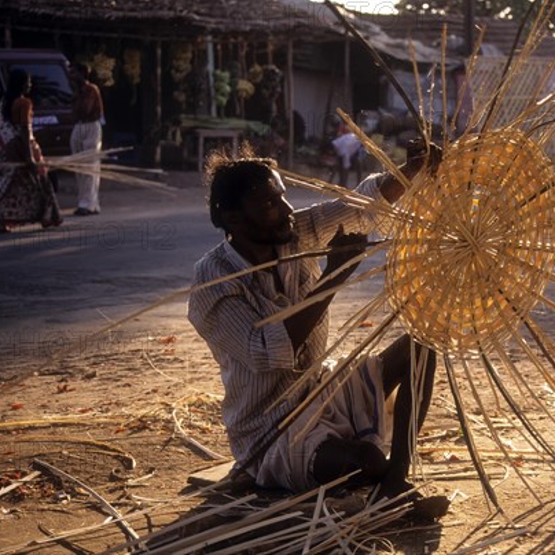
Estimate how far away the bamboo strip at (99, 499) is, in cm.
328.9
